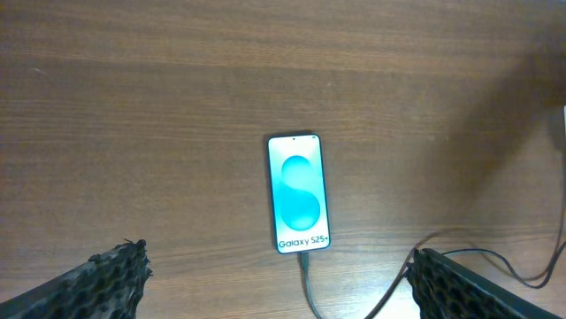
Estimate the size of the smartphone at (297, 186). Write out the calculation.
True size ≈ 15.7 cm
Edges: (293, 135), (304, 250)
Apparent size = √((304 − 293)² + (250 − 135)²) = 116 px
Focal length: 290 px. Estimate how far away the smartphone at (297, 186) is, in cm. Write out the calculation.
Depth = focal length × true size ÷ apparent size = 290 × 15.7 ÷ 116 = 39.2 cm
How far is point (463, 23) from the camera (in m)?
0.476
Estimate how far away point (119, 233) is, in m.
0.357
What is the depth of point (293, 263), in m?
0.395
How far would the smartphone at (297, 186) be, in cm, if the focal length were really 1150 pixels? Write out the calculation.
Depth = focal length × true size ÷ apparent size = 1150 × 15.7 ÷ 116 = 155.6 cm
